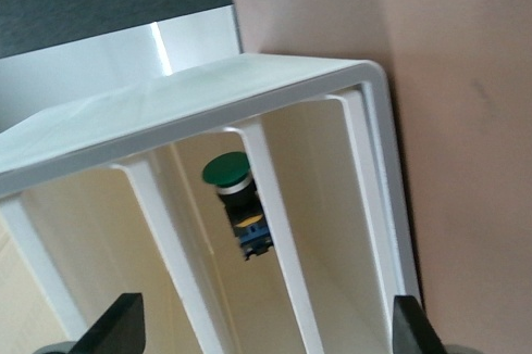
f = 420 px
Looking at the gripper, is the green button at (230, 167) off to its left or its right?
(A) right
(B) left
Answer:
B
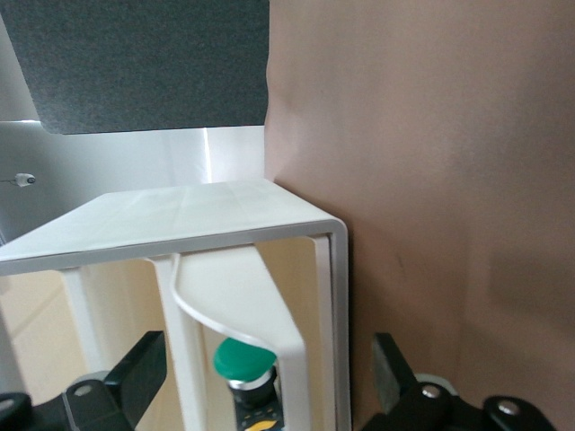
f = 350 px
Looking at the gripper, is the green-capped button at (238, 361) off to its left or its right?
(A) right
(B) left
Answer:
B
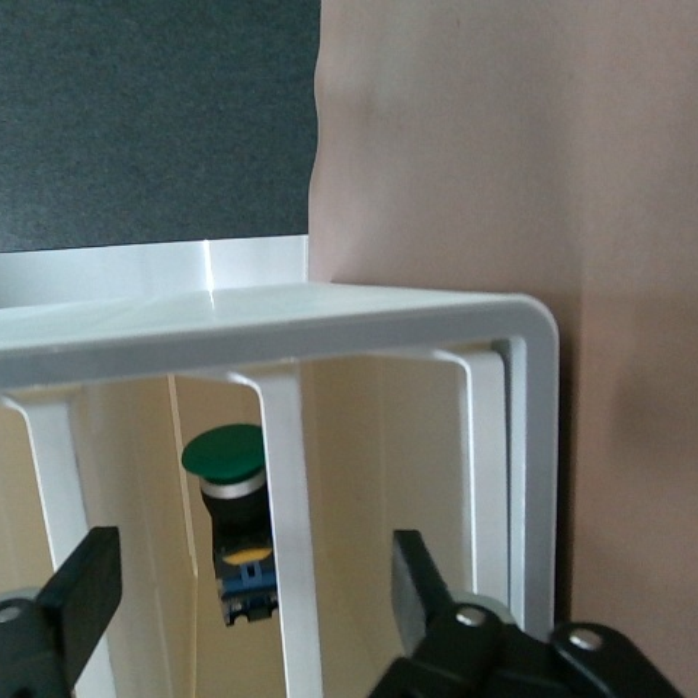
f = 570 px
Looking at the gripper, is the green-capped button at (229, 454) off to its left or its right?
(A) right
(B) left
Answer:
B
